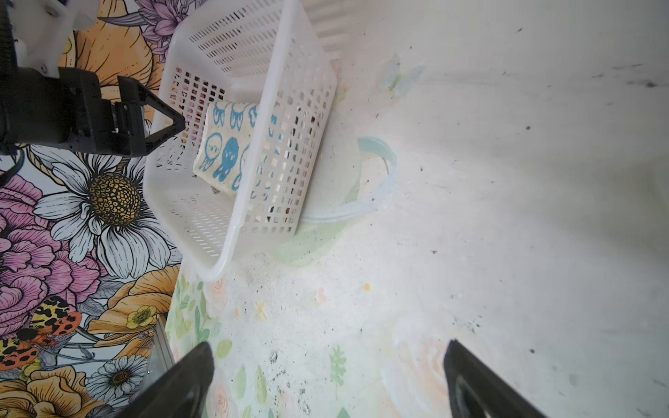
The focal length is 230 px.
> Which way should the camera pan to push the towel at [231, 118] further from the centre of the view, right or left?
Right.
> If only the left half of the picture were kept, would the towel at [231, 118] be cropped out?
No.
